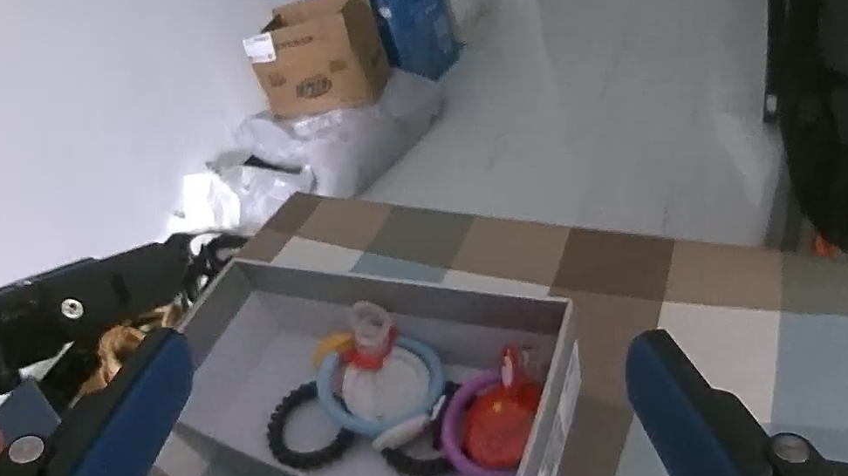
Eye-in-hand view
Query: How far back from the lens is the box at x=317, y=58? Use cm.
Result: I'd estimate 112.7 centimetres.
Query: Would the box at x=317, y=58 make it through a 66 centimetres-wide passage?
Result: yep
